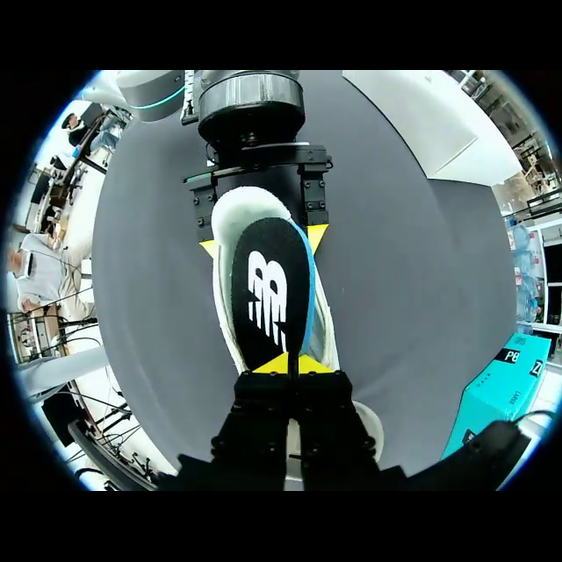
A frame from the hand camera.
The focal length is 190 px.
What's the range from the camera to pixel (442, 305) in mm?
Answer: ~205 millimetres
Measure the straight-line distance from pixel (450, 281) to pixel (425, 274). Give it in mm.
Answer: ~57 millimetres
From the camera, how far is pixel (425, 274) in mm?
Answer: ~206 millimetres
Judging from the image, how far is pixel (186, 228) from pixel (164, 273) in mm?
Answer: ~70 millimetres
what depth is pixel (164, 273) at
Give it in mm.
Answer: ~208 millimetres
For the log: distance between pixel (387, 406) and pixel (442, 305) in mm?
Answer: ~169 millimetres
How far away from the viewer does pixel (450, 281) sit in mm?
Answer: ~206 millimetres
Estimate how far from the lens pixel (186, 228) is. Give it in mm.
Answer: ~209 millimetres
